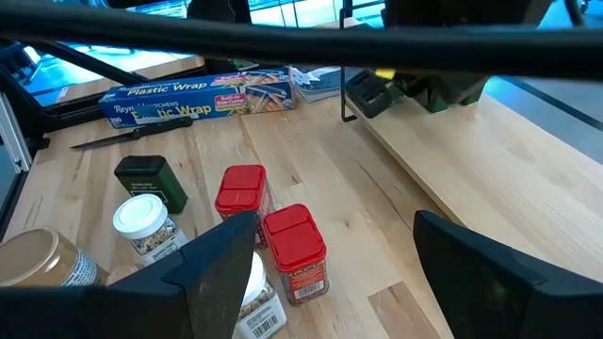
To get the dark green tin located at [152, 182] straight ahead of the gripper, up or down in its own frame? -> down
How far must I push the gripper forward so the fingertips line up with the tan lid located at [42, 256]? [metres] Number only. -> 0.114
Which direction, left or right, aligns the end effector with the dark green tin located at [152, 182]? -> left
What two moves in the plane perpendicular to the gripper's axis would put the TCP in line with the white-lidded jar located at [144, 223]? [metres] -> 0.157 left / 0.083 down
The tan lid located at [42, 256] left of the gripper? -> Yes
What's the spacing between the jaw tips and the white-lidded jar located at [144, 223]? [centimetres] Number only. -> 22.7
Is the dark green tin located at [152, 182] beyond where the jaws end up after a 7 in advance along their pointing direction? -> Yes
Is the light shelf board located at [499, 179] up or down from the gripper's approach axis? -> down
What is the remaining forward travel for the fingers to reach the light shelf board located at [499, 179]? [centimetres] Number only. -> 23.3
